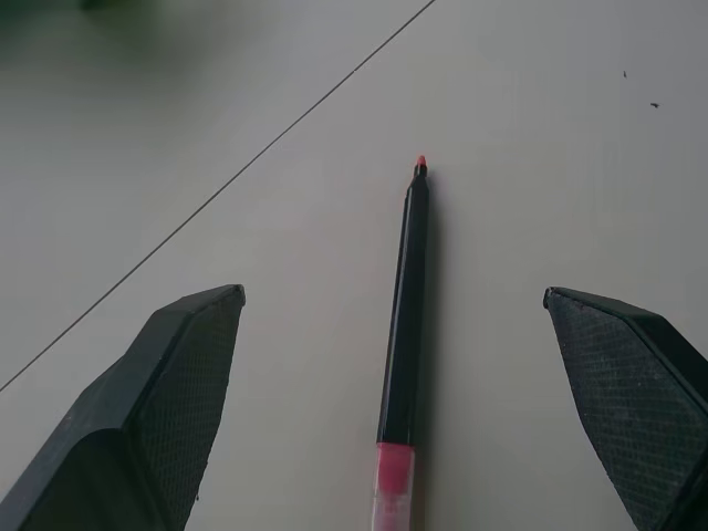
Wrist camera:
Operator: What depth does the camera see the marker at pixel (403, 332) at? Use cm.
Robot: Approximately 13.6 centimetres.
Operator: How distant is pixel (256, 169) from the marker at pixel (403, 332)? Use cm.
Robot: Approximately 9.7 centimetres.
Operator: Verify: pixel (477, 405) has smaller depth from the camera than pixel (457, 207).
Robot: Yes.
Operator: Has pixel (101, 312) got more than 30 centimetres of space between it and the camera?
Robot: No.
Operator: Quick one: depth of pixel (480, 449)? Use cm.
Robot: Approximately 12.3 centimetres.
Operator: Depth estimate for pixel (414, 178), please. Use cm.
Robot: Approximately 16.8 centimetres.
